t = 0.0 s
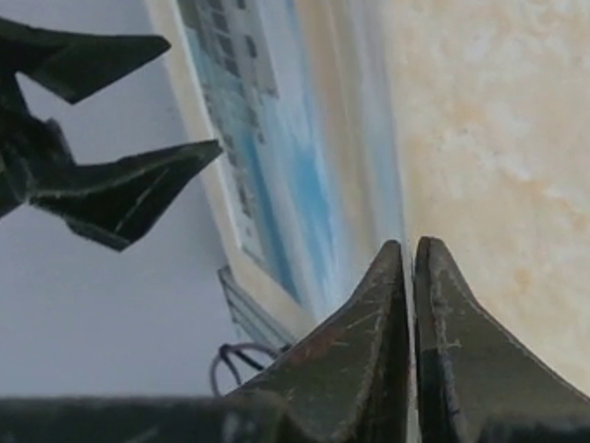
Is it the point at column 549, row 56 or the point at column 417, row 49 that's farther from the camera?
The point at column 417, row 49
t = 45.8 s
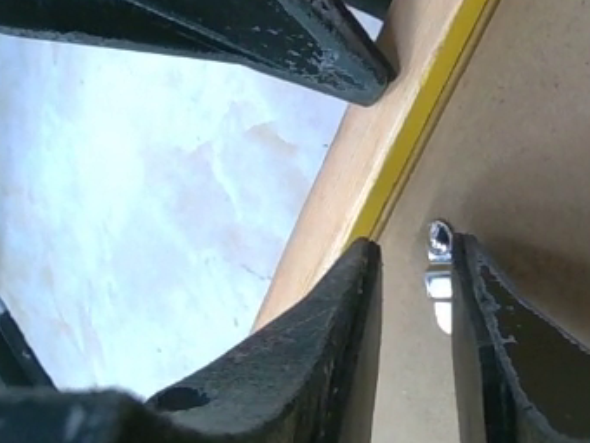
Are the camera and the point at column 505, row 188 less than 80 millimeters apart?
No
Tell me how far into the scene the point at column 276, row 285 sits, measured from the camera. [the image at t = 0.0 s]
Roughly 741 millimeters
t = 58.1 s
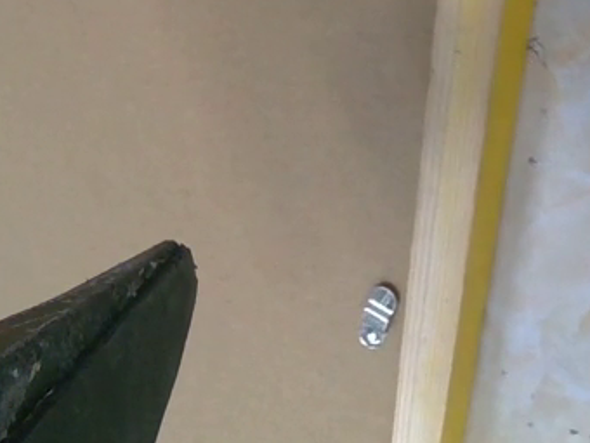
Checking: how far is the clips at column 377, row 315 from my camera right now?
Roughly 224 millimeters
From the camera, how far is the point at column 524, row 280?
Roughly 189 millimeters
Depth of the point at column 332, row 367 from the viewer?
Roughly 245 millimeters
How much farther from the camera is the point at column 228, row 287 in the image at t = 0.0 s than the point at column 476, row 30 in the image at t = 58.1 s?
805 millimeters
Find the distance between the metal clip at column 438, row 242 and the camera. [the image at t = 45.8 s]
Roughly 155 millimeters
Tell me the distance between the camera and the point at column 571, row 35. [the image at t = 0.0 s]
Roughly 240 millimeters
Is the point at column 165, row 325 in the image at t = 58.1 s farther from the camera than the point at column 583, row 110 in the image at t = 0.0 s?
No
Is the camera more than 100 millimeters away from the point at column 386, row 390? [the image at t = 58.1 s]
Yes
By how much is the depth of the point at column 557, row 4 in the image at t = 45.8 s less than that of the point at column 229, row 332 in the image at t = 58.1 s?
144 millimeters
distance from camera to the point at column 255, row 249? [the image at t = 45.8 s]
Roughly 223 millimeters
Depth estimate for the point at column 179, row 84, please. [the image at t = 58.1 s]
Roughly 231 millimeters
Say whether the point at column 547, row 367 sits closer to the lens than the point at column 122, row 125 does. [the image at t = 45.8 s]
Yes
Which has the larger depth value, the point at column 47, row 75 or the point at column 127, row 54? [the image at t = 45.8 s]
The point at column 47, row 75
